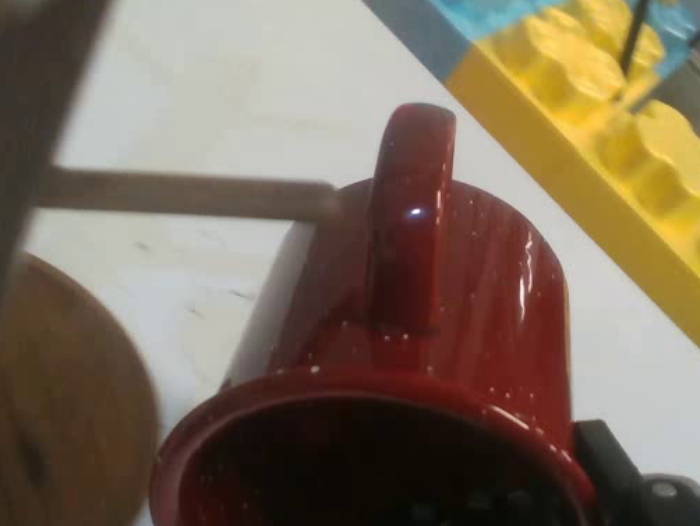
What's the span of the wooden peg located at (180,194) along its longest direction? [cm] -> 6.1
Let me know the depth of the wooden peg located at (180,194). [cm] -> 19.1
